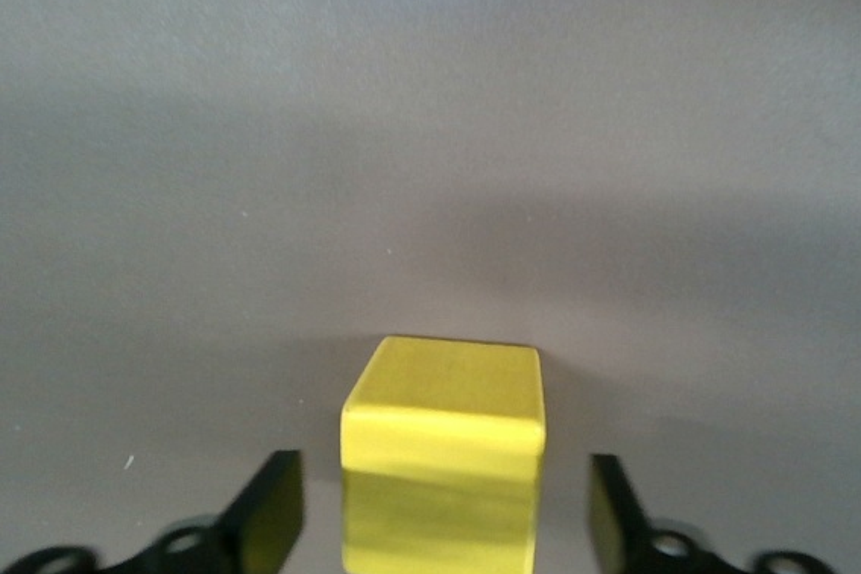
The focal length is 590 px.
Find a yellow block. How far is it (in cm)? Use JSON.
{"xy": [445, 459], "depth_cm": 14.5}
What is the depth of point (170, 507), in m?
0.21
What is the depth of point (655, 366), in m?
0.19
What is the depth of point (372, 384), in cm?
15.6
